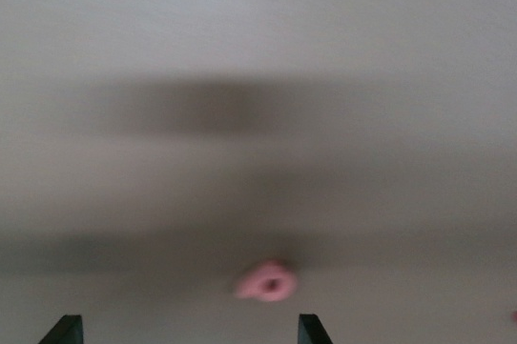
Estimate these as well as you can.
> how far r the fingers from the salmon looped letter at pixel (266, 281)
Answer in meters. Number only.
0.090
